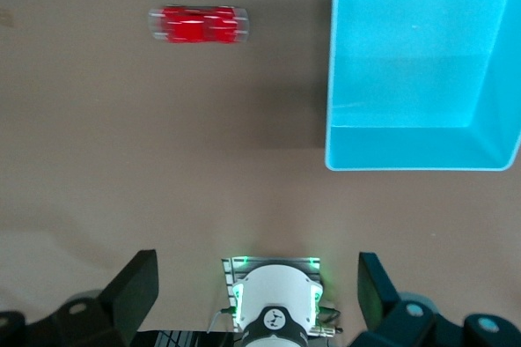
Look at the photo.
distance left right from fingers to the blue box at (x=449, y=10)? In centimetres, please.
22.7 right
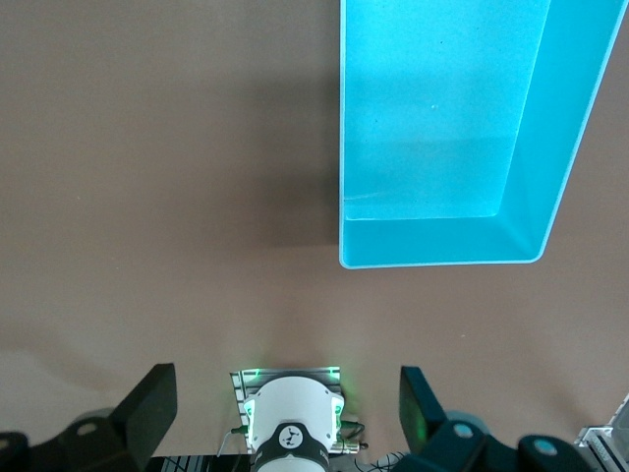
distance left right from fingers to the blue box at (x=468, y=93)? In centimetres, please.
19.2 right
